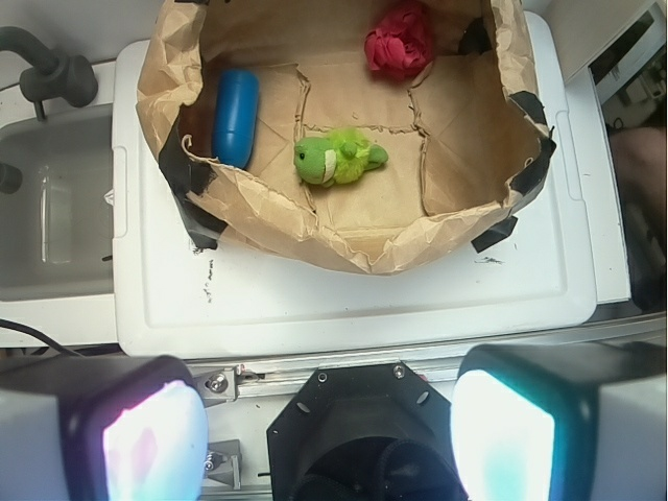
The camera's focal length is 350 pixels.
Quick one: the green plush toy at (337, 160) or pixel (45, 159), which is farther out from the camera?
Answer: Pixel (45, 159)
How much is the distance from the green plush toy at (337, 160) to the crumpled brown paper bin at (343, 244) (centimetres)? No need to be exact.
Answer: 12 centimetres
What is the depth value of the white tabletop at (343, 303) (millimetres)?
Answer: 289 millimetres
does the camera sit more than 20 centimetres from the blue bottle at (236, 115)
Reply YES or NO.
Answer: YES
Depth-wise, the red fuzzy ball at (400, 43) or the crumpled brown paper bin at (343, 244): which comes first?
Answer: The crumpled brown paper bin
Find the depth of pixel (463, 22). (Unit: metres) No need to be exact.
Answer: 0.26 metres
